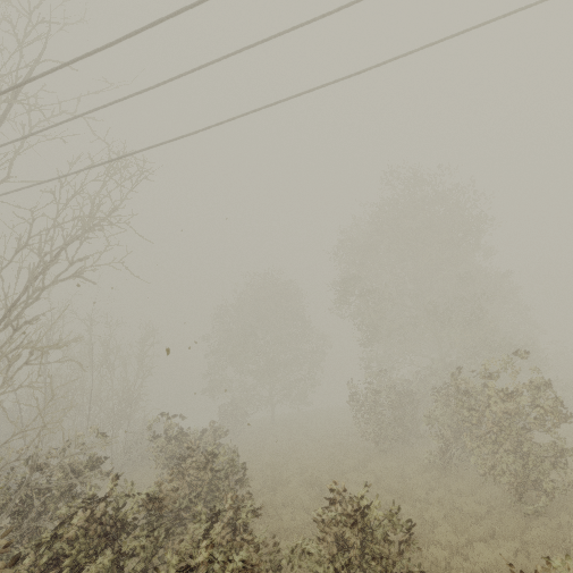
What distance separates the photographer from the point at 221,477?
394 inches

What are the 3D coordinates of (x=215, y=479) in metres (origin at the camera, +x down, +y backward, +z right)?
(5.15, -9.88, -1.88)

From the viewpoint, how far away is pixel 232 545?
649 centimetres

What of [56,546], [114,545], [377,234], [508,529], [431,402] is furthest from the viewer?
[377,234]

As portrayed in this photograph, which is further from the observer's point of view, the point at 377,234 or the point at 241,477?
the point at 377,234

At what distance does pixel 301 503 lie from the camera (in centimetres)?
1290

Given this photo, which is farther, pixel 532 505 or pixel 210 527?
pixel 532 505

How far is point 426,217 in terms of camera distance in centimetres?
2325

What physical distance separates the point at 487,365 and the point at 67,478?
11.1 m

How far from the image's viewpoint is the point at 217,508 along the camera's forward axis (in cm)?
735

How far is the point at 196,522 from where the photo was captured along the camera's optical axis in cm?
700

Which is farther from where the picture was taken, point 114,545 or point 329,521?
point 114,545

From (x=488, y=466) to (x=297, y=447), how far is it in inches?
542

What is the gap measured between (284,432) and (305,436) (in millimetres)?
4632

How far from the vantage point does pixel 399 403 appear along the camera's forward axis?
18.7 m

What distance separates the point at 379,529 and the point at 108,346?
20.5 m

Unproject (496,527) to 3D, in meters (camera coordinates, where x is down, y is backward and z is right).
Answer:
(5.95, -8.88, 5.21)

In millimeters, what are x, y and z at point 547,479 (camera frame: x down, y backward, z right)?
(4770, -8800, 6470)

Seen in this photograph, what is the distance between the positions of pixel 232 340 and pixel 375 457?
20.4 meters

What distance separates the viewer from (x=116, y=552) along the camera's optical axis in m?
6.33

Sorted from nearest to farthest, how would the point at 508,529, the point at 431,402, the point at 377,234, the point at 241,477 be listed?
the point at 508,529, the point at 241,477, the point at 431,402, the point at 377,234
